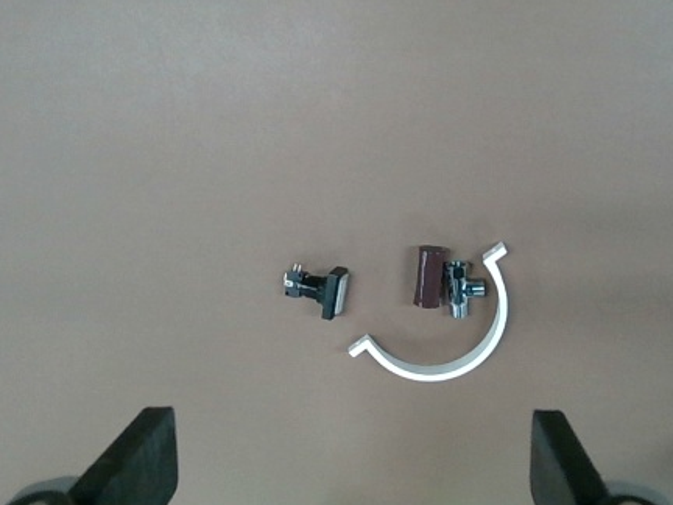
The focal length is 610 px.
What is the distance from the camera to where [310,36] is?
59.6 cm

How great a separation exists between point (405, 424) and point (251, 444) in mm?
176

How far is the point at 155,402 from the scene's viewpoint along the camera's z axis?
27.77 inches

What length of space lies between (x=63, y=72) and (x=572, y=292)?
576 mm

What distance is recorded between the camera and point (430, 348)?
654 mm

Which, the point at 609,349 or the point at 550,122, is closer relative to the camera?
the point at 550,122

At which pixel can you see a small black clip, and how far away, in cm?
(321, 287), 63.5 cm

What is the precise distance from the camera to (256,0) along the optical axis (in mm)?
594

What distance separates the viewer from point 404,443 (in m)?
0.68

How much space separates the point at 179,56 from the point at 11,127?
19.6cm

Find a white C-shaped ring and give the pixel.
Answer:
[477, 356]

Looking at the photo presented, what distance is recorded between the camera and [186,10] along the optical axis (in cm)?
60.4

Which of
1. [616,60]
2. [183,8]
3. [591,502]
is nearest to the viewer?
[591,502]

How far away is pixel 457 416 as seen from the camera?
66.8cm

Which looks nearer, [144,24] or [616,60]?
[616,60]

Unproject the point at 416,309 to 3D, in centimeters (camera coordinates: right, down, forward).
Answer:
(8.7, 6.0, 64.6)

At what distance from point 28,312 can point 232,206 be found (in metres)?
0.26

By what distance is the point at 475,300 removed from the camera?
25.03 inches

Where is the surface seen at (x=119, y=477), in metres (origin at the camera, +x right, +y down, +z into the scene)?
(-0.043, 0.045, 0.128)
